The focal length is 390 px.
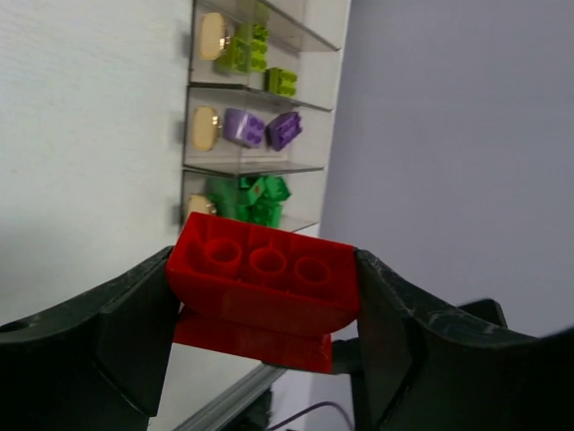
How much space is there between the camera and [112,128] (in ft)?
1.00

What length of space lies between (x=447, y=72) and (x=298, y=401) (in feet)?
2.28

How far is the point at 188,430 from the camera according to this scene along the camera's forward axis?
18.65 inches

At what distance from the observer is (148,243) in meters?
0.36

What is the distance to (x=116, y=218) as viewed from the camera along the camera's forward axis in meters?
0.33

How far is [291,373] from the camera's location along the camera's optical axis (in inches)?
29.26

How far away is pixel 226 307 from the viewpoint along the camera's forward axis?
12.9cm

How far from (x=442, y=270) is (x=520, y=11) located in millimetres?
446

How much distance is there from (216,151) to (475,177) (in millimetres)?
498

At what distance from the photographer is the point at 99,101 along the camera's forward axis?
0.956ft

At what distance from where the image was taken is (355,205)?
766 mm

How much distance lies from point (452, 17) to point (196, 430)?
75.2 cm

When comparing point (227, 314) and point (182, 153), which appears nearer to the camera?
point (227, 314)

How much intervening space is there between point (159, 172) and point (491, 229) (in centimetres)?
56.3

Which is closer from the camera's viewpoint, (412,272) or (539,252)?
(539,252)

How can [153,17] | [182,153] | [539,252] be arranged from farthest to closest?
[539,252] → [182,153] → [153,17]

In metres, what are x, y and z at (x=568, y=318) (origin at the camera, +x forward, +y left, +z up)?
(0.630, -0.452, -0.166)

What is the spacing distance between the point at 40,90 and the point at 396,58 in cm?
62.2

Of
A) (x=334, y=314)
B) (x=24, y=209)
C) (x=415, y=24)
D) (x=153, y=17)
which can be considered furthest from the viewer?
(x=415, y=24)

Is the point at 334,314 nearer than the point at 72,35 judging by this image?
Yes

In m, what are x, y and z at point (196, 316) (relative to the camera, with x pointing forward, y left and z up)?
(0.139, 0.032, -0.036)

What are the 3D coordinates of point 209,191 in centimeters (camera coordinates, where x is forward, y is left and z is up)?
(37.2, 7.4, 2.3)

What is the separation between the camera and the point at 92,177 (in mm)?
299
